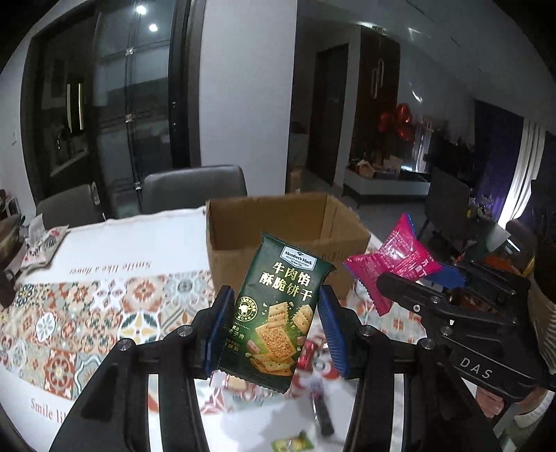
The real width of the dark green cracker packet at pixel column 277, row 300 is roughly 4.2 cm.
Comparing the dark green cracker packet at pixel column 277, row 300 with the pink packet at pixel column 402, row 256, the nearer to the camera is the dark green cracker packet.
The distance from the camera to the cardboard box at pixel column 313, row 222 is 42.8 cm.
